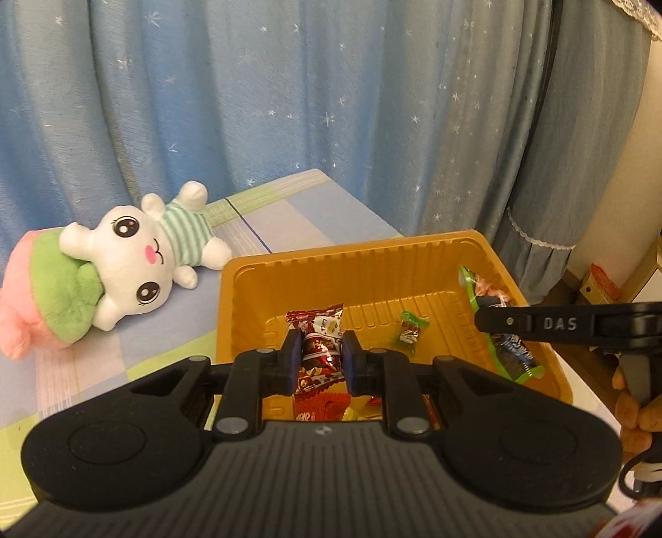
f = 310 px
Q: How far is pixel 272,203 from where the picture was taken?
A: roughly 48 cm
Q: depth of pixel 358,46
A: roughly 54 cm
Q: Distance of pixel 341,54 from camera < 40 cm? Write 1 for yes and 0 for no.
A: 0
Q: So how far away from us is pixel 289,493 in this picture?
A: roughly 4 cm
